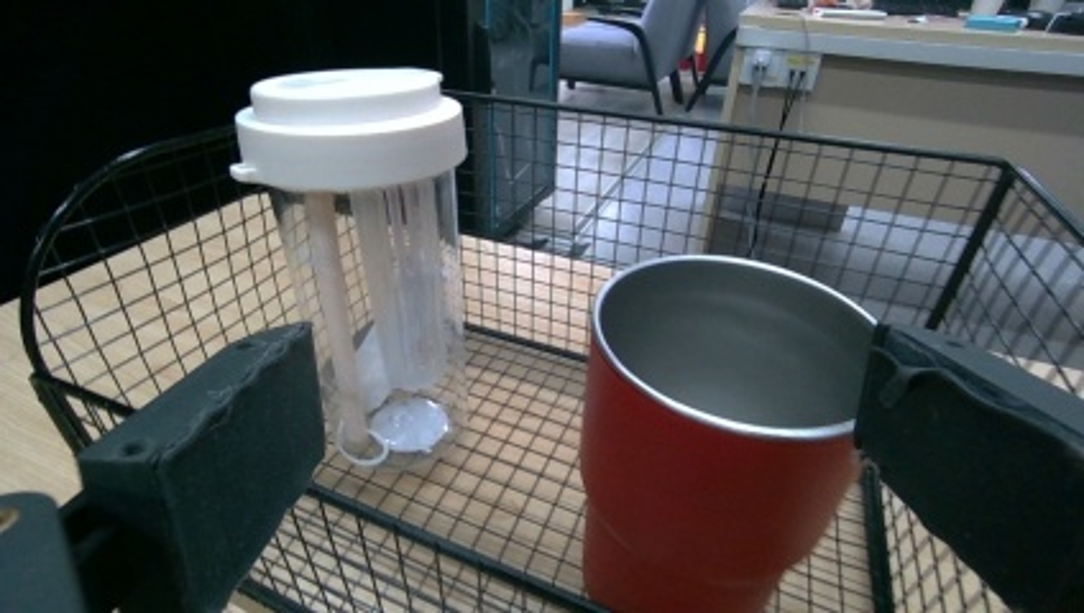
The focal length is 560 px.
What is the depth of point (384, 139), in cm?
18.7
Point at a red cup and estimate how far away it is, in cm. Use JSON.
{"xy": [732, 343], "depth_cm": 20.5}
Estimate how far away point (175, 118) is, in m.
1.130
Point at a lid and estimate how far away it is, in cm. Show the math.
Location: (343, 131)
Endpoints: (239, 130), (464, 130)
Span in the image = 464 - 239 = 225 px
True span ≈ 7.9 cm
Distance = focal length * true span / span in the image = 560 * 7.9 / 225 = 19.7 cm
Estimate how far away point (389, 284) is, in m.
0.220
